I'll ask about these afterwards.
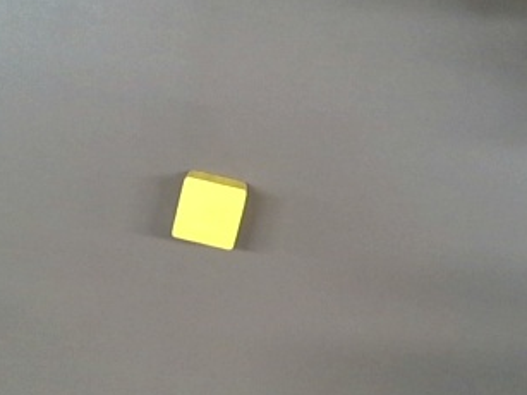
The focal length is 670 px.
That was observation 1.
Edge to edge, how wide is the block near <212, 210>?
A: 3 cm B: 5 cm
B

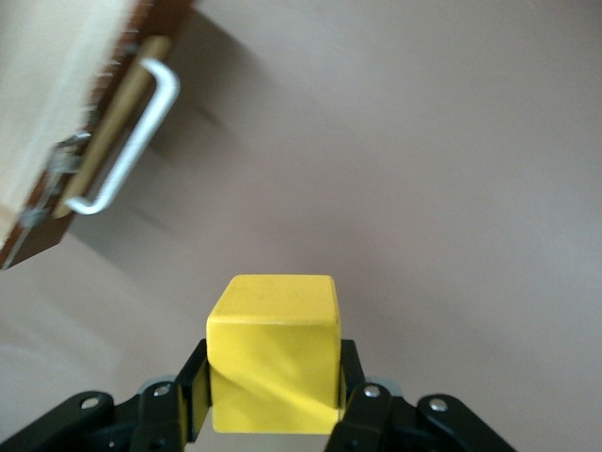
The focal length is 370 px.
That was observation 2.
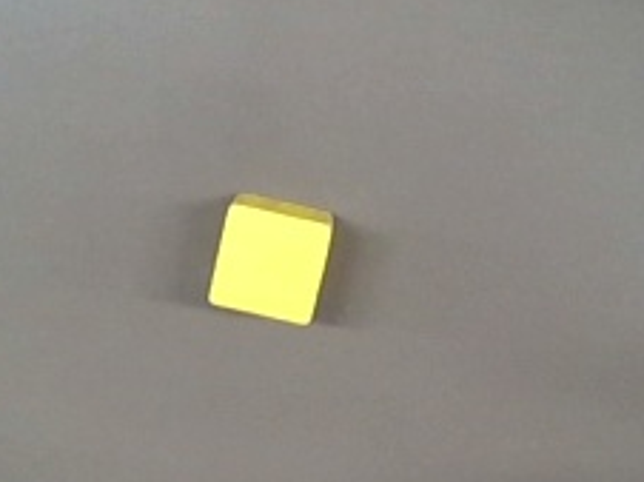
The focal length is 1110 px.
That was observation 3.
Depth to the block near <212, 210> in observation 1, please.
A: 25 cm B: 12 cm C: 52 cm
C

